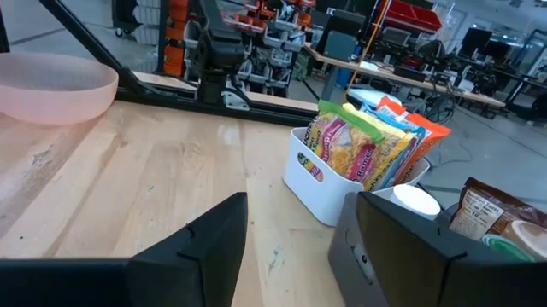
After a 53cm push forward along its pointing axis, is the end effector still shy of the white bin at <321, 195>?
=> No
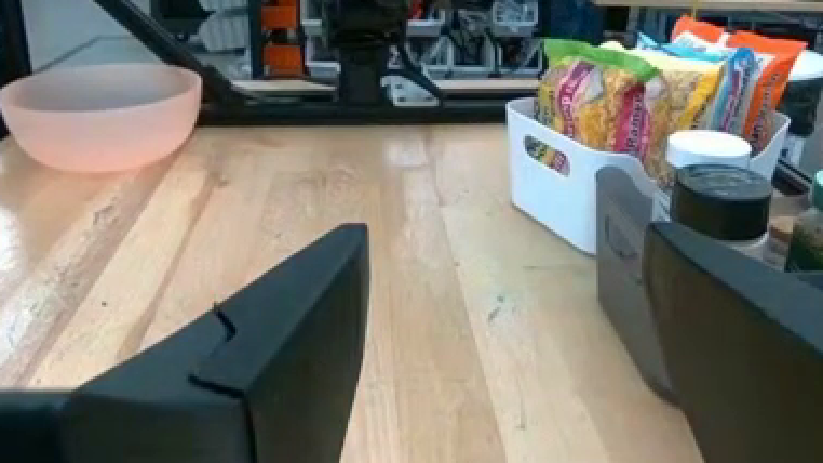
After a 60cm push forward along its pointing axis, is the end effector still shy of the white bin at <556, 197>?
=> No
